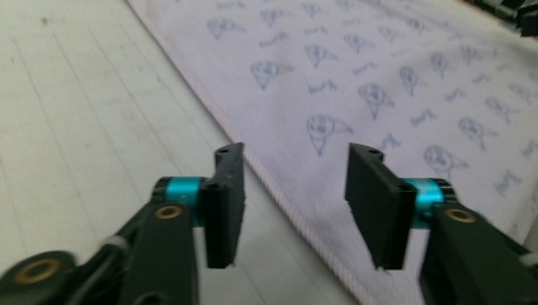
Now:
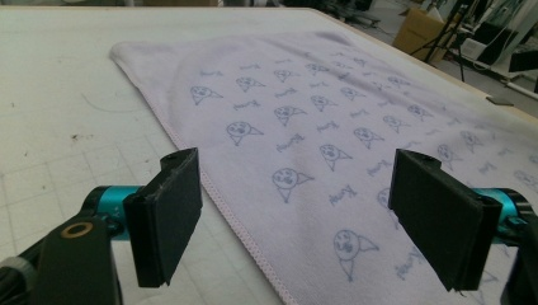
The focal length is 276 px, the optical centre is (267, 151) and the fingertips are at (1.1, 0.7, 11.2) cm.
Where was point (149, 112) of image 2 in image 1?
[124, 3]
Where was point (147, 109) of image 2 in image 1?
[123, 1]
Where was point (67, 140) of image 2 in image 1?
[37, 23]
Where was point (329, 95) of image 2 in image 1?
[323, 5]
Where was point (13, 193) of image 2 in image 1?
out of view
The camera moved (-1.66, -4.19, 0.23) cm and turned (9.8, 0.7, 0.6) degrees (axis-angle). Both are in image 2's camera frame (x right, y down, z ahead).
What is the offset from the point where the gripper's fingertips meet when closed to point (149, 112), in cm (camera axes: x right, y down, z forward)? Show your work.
Match in image 1: (124, 3)
Lens distortion: small
Without the rotation = (124, 3) rotated by (-9.8, -0.7, -0.6) degrees = (129, 60)
Parallax in y = 60 - 112 = -52 px
Pixels from centre = 60 - 151 = -91 px
Depth = (focal length * move down - pixels from centre * move ahead) / parallax = (276 * (-4.19) - (-91) * 0.23) / (-52) = (-1156.44 - (-20.93)) / (-52) = -1135.51 / (-52) = 21.8 cm
Right of the camera = (x - centre x) * depth / focal length = (149 - 267) * 21.8 / 276 = -9.3 cm
Down from the camera = (y - centre y) * depth / focal length = (112 - 151) * 21.8 / 276 = -3.1 cm
From the fingertips = (right, down, depth) - fingertips = (-9.3, -3.1, 21.8) - (1.1, 0.7, 11.2) = (-10.4, -3.8, 10.6) cm
Between the fingers? no
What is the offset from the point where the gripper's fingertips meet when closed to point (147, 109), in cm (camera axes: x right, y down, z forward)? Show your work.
Match in image 1: (123, 1)
Lens distortion: small
Without the rotation = (123, 1) rotated by (-9.8, -0.7, -0.6) degrees = (128, 58)
Parallax in y = 58 - 109 = -51 px
Pixels from centre = 58 - 151 = -93 px
Depth = (focal length * move down - pixels from centre * move ahead) / parallax = (276 * (-4.19) - (-93) * 0.23) / (-51) = (-1156.44 - (-21.39)) / (-51) = -1135.05 / (-51) = 22.3 cm
Right of the camera = (x - centre x) * depth / focal length = (147 - 267) * 22.3 / 276 = -9.7 cm
Down from the camera = (y - centre y) * depth / focal length = (109 - 151) * 22.3 / 276 = -3.4 cm
From the fingertips = (right, down, depth) - fingertips = (-9.7, -3.4, 22.3) - (1.1, 0.7, 11.2) = (-10.8, -4.1, 11.1) cm
Between the fingers? no
